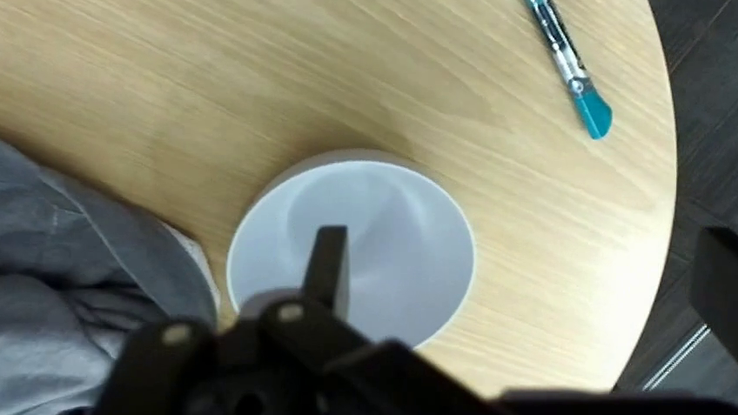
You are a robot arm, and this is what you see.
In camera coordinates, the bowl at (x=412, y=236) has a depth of 19.4 inches.
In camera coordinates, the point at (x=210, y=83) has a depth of 17.1 inches.
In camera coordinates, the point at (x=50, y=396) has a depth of 17.8 inches.
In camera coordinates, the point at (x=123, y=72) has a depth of 16.7 inches.
